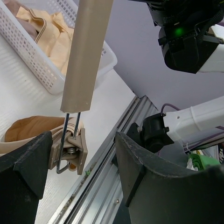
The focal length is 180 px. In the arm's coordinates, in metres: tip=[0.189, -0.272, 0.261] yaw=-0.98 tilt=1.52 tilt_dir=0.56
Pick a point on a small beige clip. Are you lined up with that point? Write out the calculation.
Small beige clip: pixel (75, 149)
Going straight down, the gripper lands at: (77, 139)
Gap right in the image ~ 0.003 m
Gap up in the image ~ -0.006 m
Image right, in the arm's axes = (cos(yaw), sin(yaw)) = (cos(-0.98), sin(-0.98)) = (0.557, -0.830)
Image up, in the arm's axes = (-sin(yaw), cos(yaw)) = (0.830, 0.557)
Move = gap right * image right + gap up * image up = 0.003 * (0.557, -0.830) + (-0.006) * (0.830, 0.557) = (-0.003, -0.006) m
Goal = tip + move = (0.189, -0.272) + (-0.003, -0.006) = (0.186, -0.278) m
Length of the move = sqrt((-0.003)**2 + (-0.006)**2) = 0.007 m
Lined up (within 0.02 m)? 0.007 < 0.02, so yes
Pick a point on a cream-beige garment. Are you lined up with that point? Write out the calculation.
Cream-beige garment: pixel (52, 35)
Going straight down, the gripper lands at: (77, 139)
Gap right in the image ~ 0.007 m, ignoring height (the point only appears left of the landing spot because of the viewpoint)
Gap up in the image ~ 0.400 m
Image right, in the arm's axes = (cos(yaw), sin(yaw)) = (cos(-0.98), sin(-0.98)) = (0.557, -0.830)
Image up, in the arm's axes = (-sin(yaw), cos(yaw)) = (0.830, 0.557)
Move = gap right * image right + gap up * image up = 0.007 * (0.557, -0.830) + 0.400 * (0.830, 0.557) = (0.336, 0.217) m
Goal = tip + move = (0.189, -0.272) + (0.336, 0.217) = (0.525, -0.055) m
Length of the move = sqrt(0.336**2 + 0.217**2) = 0.400 m
Lined up (within 0.02 m)? 0.400 >= 0.02, so no
